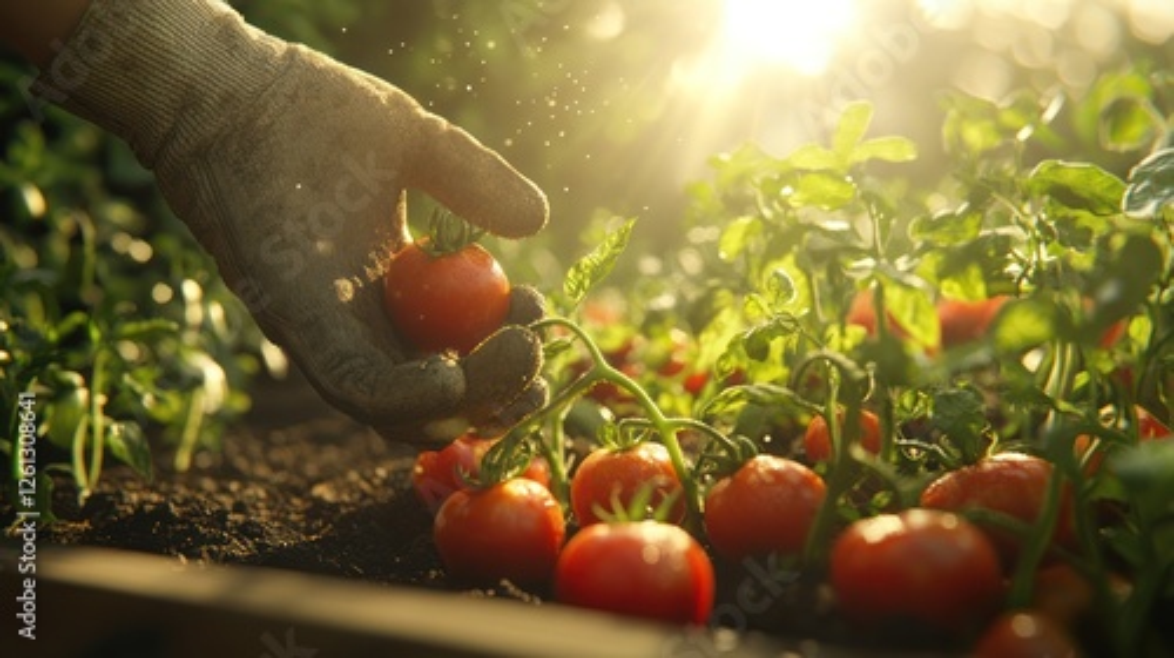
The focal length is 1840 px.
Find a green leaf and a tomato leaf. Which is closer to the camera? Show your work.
Green leaf: at (1123, 280), depth ≈ 68.8 cm
Tomato leaf: at (757, 398), depth ≈ 86.2 cm
Compare the depths: 68.8 < 86.2
Closer: green leaf
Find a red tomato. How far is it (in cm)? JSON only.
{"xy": [916, 569], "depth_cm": 72.0}
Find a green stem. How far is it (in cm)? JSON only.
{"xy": [1057, 475], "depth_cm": 73.2}
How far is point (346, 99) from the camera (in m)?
0.993
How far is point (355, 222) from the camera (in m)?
0.984
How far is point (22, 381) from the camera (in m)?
0.991
